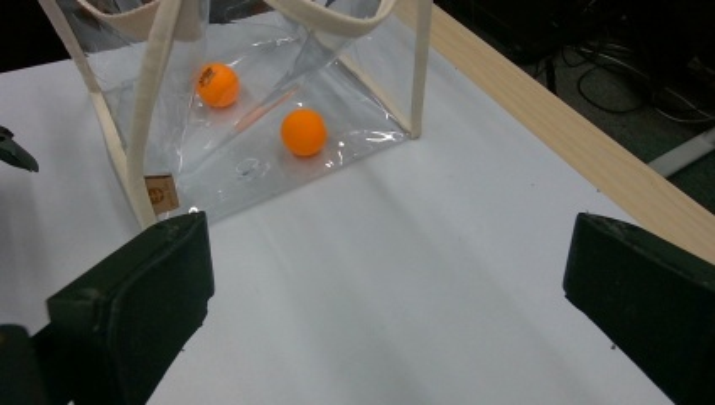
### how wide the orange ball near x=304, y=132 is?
3.7 cm

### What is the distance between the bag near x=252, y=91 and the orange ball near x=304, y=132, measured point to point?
11.1 cm

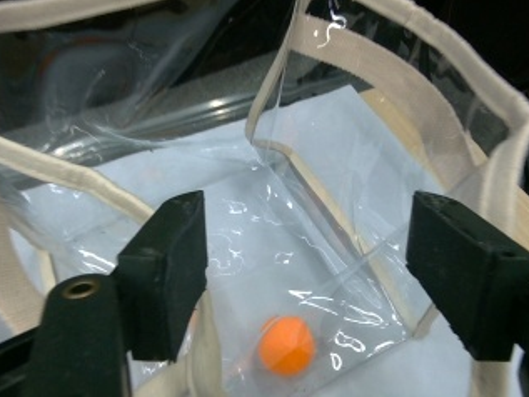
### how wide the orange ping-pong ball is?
3.8 cm

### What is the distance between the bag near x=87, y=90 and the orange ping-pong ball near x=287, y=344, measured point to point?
20.1 cm

